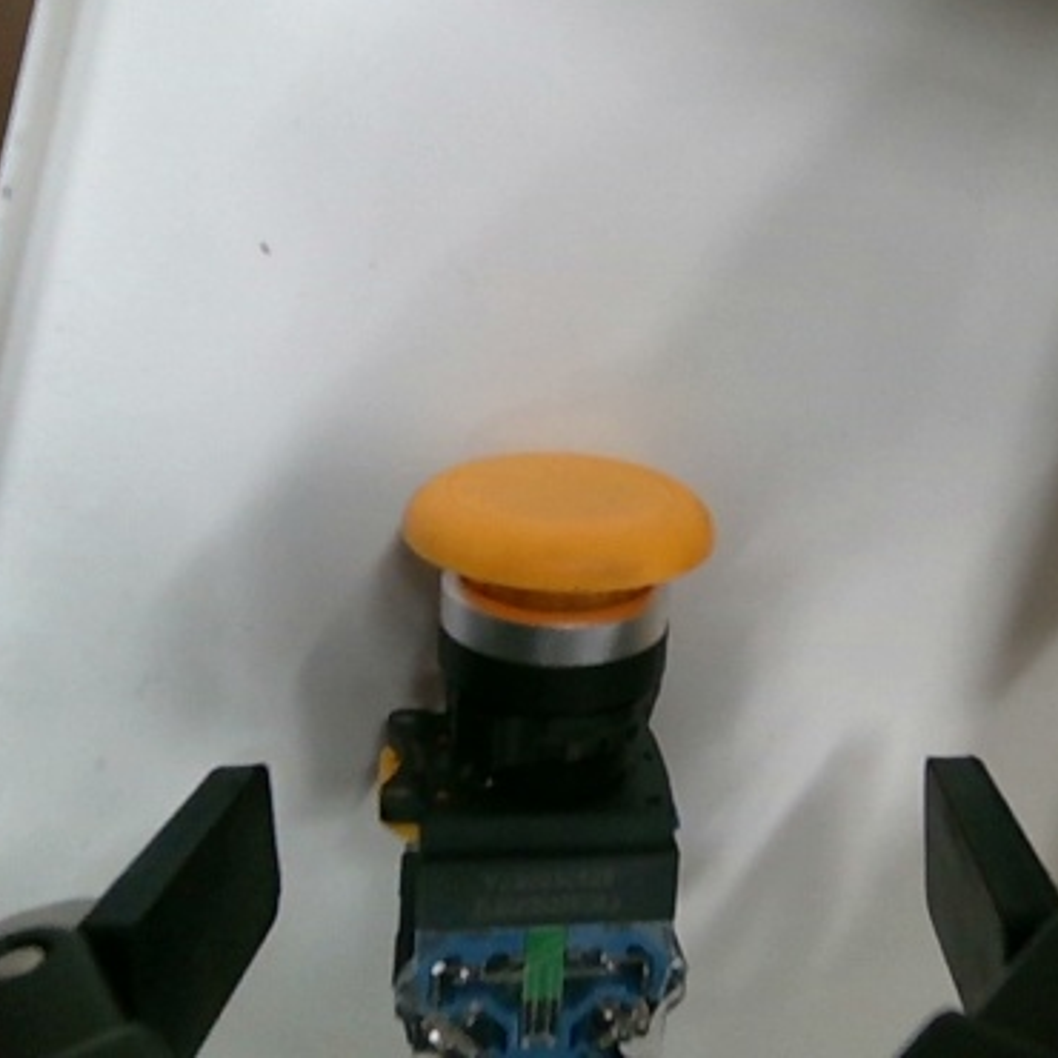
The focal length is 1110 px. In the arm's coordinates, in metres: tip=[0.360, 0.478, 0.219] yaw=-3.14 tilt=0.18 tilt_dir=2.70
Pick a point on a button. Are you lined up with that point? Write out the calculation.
Button: at (556, 759)
Where the gripper would land: (600, 778)
Offset right in the image ≈ -0.008 m
Offset up in the image ≈ 0.026 m
Image right, in the arm's axes = (cos(yaw), sin(yaw)) = (cos(-3.14), sin(-3.14)) = (-1.000, -0.002)
Image up, in the arm's axes = (-sin(yaw), cos(yaw)) = (0.002, -1.000)
Move = offset right * image right + offset up * image up = -0.008 * (-1.000, -0.002) + 0.026 * (0.002, -1.000) = (0.008, -0.026) m
New position = tip + move = (0.360, 0.478) + (0.008, -0.026) = (0.368, 0.452) m
Length of the move = sqrt(0.008^2 + (-0.026)^2) = 0.027 m
Lined up (within 0.02 m)? 0.027 >= 0.02, so no
